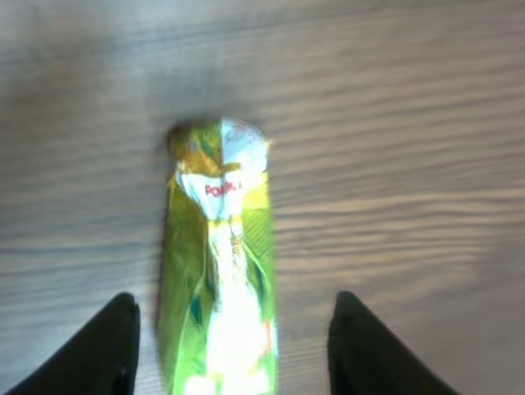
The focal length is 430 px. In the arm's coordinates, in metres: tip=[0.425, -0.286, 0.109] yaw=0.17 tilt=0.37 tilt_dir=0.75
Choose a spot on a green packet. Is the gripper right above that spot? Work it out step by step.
Green packet: pixel (218, 340)
Spot straight below the gripper: (146, 173)
Gap right in the picture ~ 0.021 m
Gap up in the picture ~ -0.062 m
Picture right, in the arm's axes = (cos(yaw), sin(yaw)) = (cos(0.17), sin(0.17)) = (0.986, 0.169)
Picture up, in the arm's axes = (-sin(yaw), cos(yaw)) = (-0.169, 0.986)
Move = gap right * picture right + gap up * picture up = 0.021 * (0.986, 0.169) + (-0.062) * (-0.169, 0.986) = (0.031, -0.058) m
Target = tip + move = (0.425, -0.286) + (0.031, -0.058) = (0.456, -0.344) m
Length of the move = sqrt(0.031**2 + (-0.058)**2) = 0.066 m
Lined up (within 0.02 m)? 0.066 >= 0.02, so no
